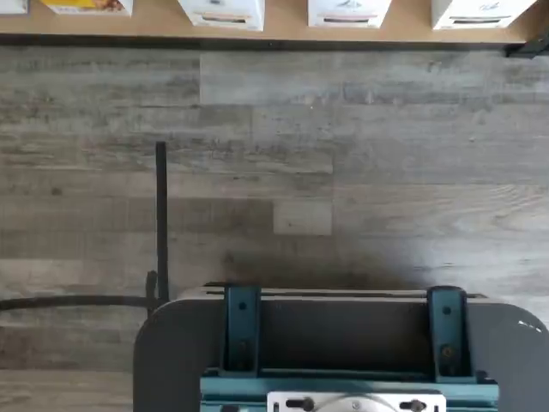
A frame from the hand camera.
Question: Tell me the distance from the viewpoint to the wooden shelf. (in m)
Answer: 0.870 m

